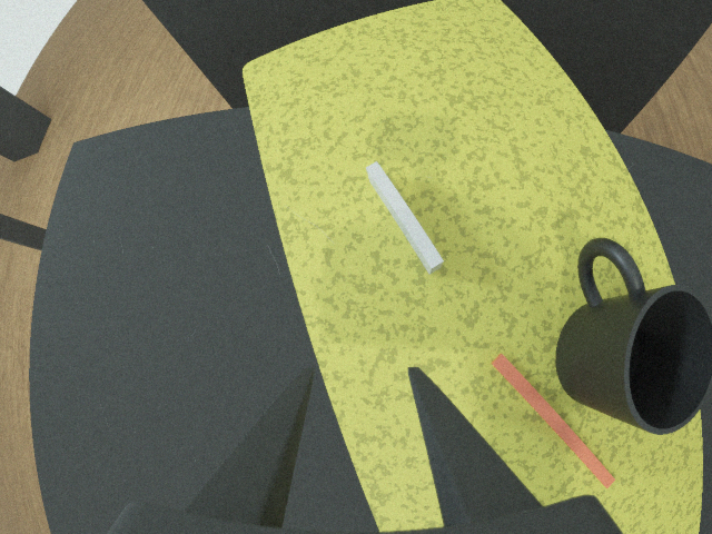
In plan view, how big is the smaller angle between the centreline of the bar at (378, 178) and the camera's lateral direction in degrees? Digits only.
60
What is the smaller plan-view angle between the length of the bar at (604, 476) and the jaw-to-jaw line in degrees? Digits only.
48
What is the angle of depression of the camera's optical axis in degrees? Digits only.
76
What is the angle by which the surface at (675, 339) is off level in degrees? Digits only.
90
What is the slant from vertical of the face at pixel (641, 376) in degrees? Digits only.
0
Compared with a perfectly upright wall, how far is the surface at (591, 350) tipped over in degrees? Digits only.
0
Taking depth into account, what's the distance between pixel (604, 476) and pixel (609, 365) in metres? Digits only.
0.12
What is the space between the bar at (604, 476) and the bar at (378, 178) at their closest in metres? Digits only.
0.07
